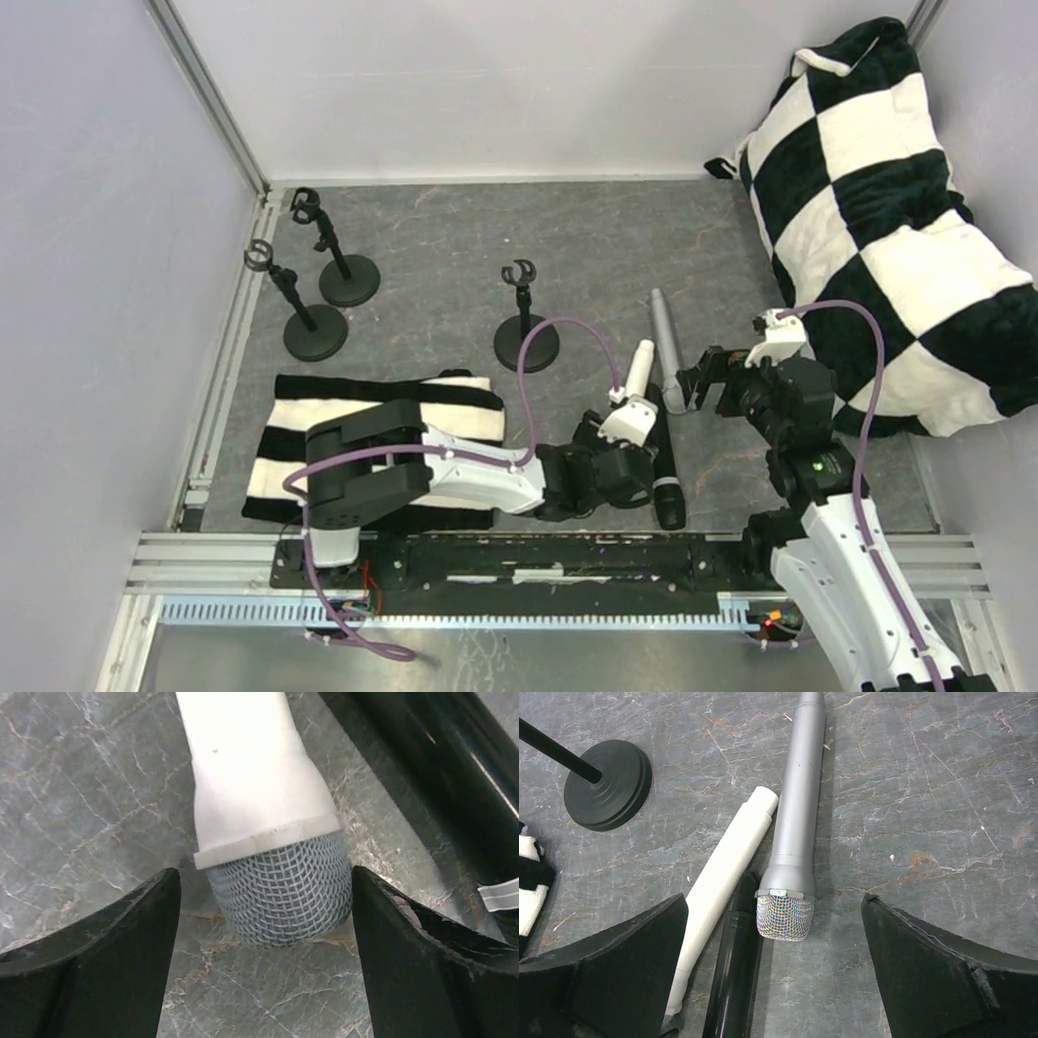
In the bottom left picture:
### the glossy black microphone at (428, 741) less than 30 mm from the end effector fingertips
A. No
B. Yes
A. No

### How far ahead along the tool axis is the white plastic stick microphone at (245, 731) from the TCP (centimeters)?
1.8 cm

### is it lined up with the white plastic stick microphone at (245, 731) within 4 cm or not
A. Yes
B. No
B. No

